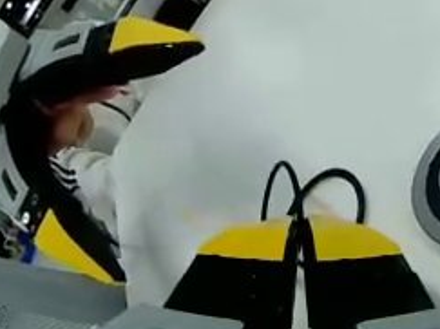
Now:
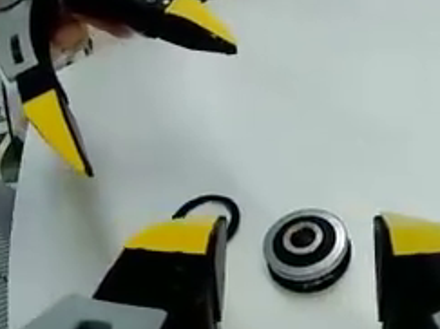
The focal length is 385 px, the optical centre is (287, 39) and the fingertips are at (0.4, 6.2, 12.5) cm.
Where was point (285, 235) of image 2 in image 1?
[437, 181]
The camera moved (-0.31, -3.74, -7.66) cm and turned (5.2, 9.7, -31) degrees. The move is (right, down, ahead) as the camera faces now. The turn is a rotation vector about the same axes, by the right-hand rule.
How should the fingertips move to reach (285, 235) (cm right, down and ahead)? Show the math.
In image 1: (437, 181)
Lens distortion: too large to triangulate
Depth ≈ 17.3 cm
Right of the camera ≈ -0.1 cm
Down from the camera ≈ 9.7 cm
Offset = (right, down, depth) - fingertips = (-0.1, 9.7, 17.3) - (0.4, 6.2, 12.5) = (-0.5, 3.5, 4.8) cm
Between the fingers? no
